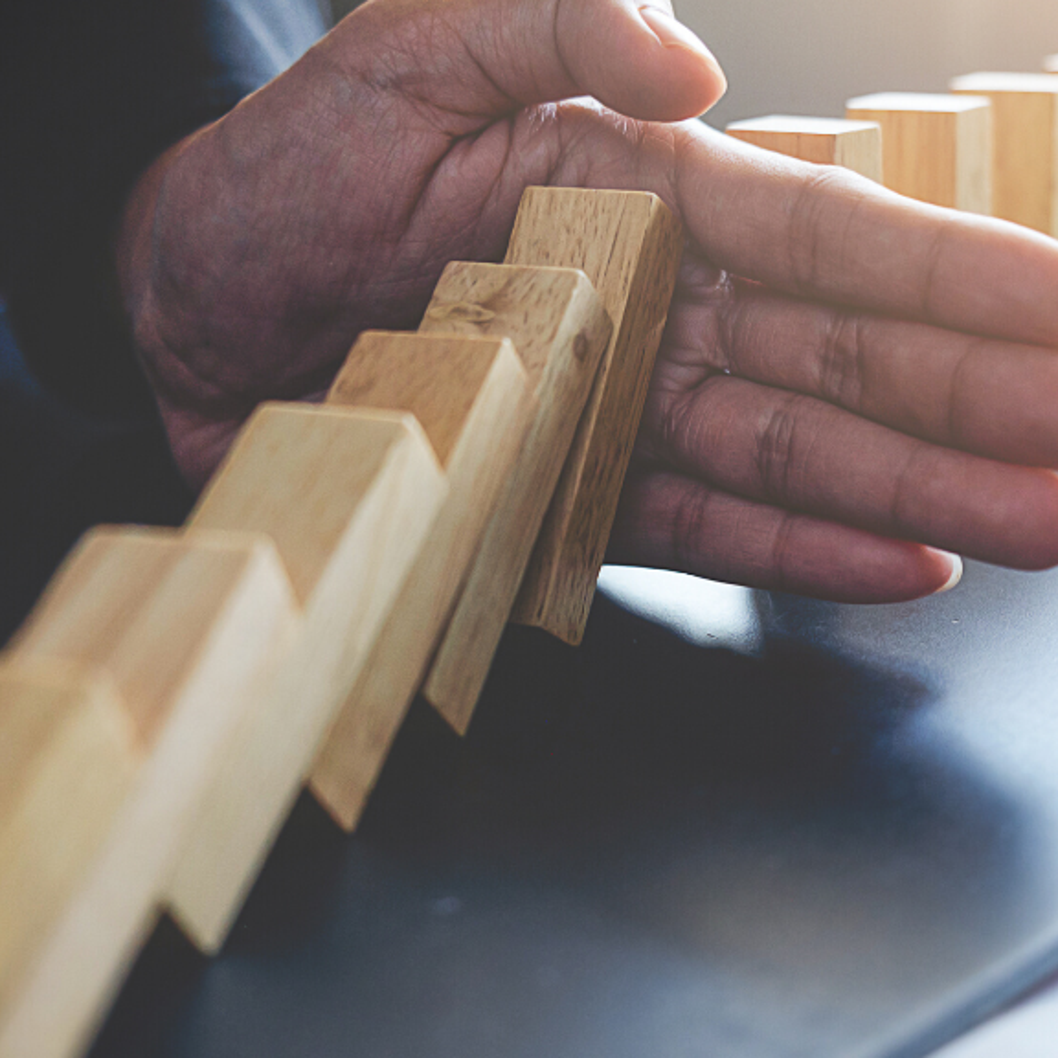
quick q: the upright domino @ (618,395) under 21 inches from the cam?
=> Yes
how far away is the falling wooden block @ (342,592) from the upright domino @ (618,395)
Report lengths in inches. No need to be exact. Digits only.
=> 3
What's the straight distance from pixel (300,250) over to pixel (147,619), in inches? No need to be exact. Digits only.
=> 7
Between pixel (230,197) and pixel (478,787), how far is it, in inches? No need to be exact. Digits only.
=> 7
